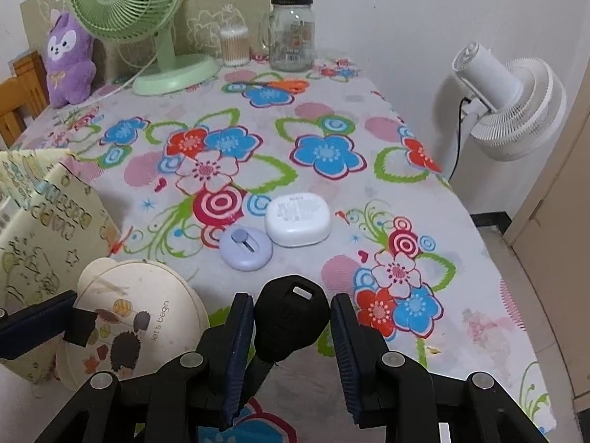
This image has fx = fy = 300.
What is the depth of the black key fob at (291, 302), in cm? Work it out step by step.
Real size ~ 3.3 cm
Edges: (291, 275), (292, 353)
Size in the image = sqrt((292 - 291)**2 + (353 - 275)**2) = 78 px
Distance = focal length * real size / size in the image = 300 * 3.3 / 78 = 12.7 cm
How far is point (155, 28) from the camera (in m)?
0.353
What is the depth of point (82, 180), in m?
0.180
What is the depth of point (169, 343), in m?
0.110
